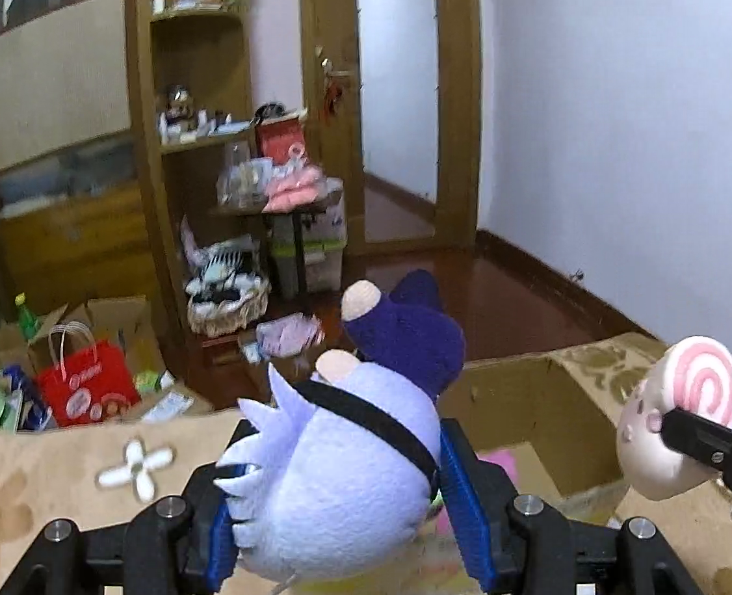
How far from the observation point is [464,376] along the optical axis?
1.043ft

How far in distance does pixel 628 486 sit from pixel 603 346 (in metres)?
0.368

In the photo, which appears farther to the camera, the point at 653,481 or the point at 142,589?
the point at 653,481

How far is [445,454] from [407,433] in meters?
0.015

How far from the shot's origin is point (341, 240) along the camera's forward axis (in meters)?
1.573

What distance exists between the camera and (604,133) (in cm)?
124.5

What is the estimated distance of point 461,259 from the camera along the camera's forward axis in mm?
2080

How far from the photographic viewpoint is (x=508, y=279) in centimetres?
188.0

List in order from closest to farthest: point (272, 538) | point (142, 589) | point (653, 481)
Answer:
1. point (142, 589)
2. point (272, 538)
3. point (653, 481)

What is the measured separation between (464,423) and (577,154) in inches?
59.56

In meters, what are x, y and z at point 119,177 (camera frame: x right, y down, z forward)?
(-0.795, -0.409, 1.093)

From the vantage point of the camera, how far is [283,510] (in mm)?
77

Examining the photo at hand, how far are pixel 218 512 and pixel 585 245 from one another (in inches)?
67.90

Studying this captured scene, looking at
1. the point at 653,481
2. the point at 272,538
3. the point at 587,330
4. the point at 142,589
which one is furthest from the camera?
the point at 587,330

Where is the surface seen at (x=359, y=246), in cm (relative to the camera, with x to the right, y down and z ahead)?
(-3.1, -26.2, 206.8)

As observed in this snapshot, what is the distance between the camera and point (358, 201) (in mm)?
1941

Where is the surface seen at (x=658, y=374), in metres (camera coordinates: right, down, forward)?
(0.144, 0.034, 0.156)

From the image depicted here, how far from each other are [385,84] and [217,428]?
72.36 inches

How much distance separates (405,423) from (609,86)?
1.623 meters

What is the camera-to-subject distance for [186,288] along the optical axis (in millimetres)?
1241

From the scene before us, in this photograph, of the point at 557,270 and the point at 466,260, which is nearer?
the point at 557,270

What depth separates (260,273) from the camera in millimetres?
1408

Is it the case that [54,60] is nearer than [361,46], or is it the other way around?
[54,60]
